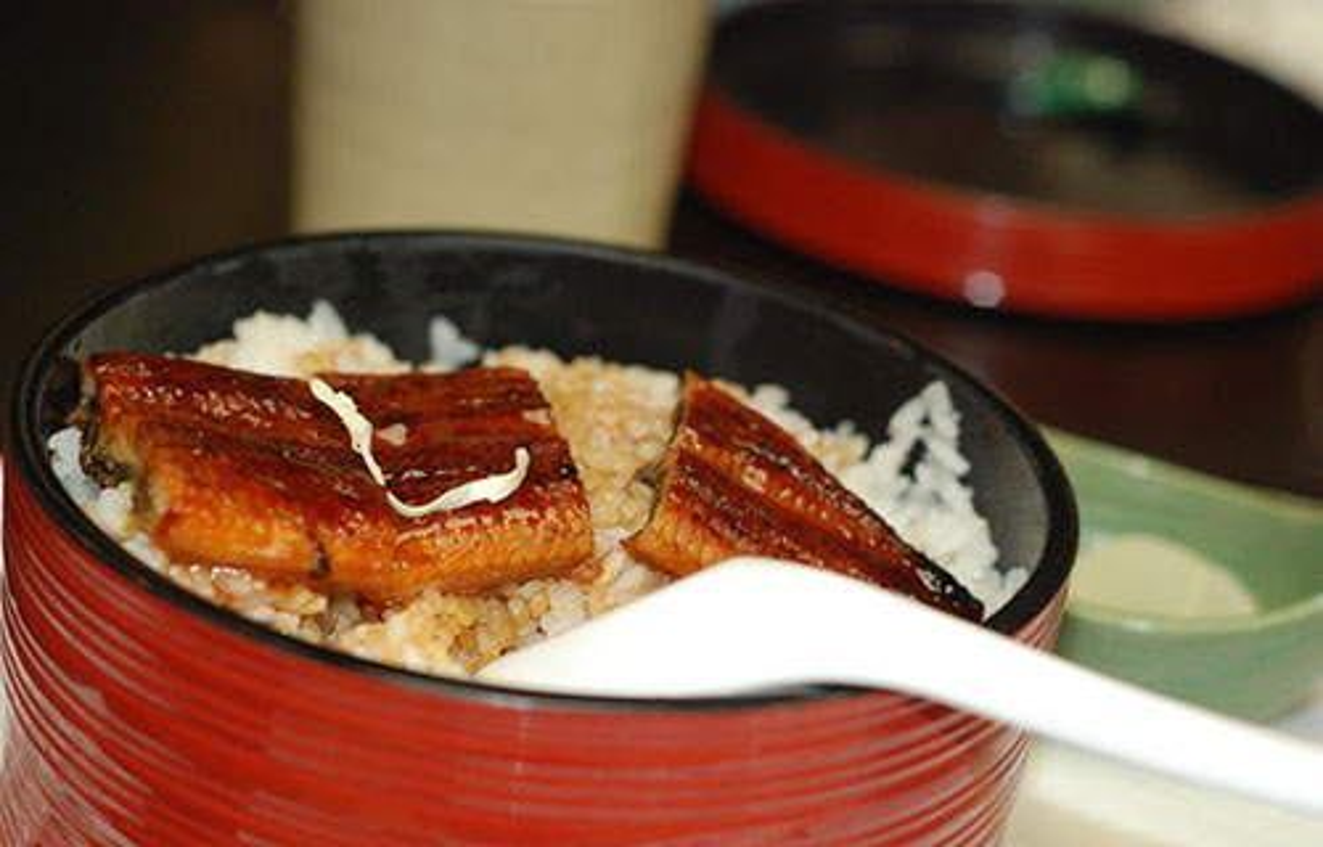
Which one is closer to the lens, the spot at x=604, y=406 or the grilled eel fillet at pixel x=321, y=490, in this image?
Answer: grilled eel fillet at pixel x=321, y=490
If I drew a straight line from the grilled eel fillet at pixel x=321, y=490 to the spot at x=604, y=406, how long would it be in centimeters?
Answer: 8
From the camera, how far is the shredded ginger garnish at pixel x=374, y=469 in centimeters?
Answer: 36
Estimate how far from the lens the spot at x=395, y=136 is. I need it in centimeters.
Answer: 52
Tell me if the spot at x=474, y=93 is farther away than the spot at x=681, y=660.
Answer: Yes.
